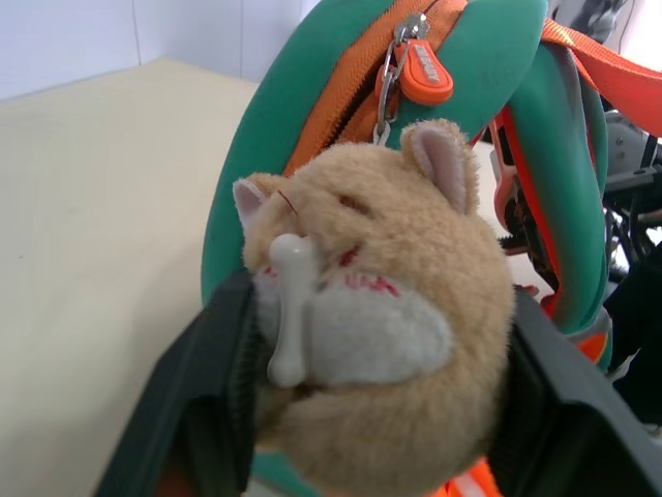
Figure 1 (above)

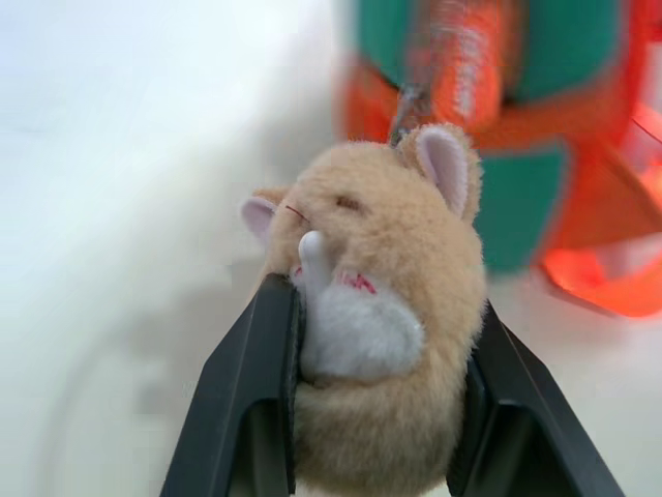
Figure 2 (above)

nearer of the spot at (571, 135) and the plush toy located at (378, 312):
The plush toy located at (378, 312).
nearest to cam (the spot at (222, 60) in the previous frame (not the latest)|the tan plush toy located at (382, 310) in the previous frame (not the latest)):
The tan plush toy located at (382, 310) in the previous frame (not the latest).
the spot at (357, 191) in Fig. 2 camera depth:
77 mm.
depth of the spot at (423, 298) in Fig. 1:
66 mm.
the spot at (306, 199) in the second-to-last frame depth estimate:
81 mm.
